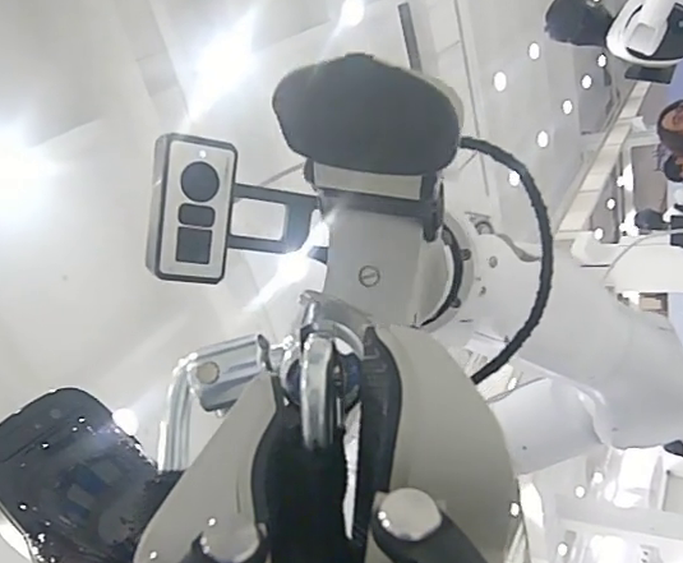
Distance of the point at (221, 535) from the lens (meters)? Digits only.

0.080

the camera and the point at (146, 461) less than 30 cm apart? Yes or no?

No.

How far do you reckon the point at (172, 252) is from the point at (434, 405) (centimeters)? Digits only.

21.0

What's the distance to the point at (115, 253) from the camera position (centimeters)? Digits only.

384.4

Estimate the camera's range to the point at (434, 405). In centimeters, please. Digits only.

10.3

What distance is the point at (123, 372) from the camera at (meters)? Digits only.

3.880

